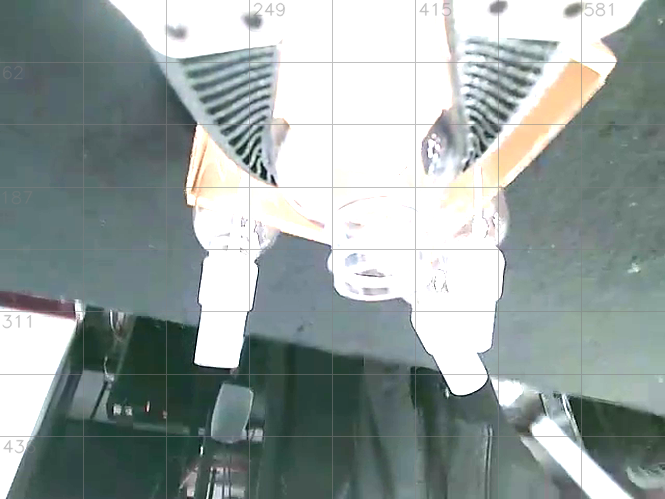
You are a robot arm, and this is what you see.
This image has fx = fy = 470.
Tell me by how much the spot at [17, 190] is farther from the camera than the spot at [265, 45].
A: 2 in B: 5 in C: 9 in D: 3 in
C
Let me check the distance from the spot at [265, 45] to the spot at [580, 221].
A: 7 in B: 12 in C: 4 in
B
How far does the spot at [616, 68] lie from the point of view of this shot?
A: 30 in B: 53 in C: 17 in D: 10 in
D
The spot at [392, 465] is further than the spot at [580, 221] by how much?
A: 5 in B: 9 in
B
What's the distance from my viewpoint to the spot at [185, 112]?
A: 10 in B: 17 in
A
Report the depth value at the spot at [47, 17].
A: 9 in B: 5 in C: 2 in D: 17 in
A
